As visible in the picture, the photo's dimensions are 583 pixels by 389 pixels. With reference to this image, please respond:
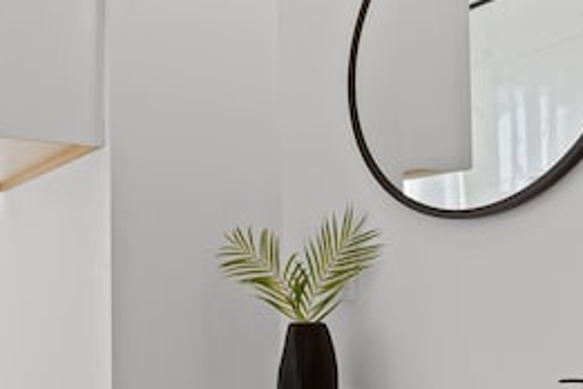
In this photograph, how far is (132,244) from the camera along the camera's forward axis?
5.23 ft

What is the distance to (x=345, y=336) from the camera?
1.63m

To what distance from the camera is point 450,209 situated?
1.42 m

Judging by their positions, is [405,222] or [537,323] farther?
[405,222]

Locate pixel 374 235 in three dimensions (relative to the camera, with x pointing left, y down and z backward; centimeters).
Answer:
(-16, 9, -157)

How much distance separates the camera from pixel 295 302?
5.04ft

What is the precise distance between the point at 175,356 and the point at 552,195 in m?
0.81

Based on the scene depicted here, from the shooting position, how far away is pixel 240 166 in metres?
1.78

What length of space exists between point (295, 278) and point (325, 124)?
37 centimetres

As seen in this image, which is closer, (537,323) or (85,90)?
(537,323)

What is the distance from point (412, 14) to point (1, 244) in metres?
1.44

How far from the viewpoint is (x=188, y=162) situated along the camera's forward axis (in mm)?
1699

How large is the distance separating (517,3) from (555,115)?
206mm

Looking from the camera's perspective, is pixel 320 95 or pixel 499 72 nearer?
pixel 499 72

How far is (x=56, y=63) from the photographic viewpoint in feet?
5.22

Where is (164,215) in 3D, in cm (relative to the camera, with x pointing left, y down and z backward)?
(28, 5, -165)

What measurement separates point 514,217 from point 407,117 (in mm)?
311

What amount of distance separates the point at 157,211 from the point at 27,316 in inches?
26.8

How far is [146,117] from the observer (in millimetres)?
1648

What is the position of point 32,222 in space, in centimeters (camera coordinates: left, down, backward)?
(72, 7, -203)

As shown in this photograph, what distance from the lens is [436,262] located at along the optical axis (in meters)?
1.45
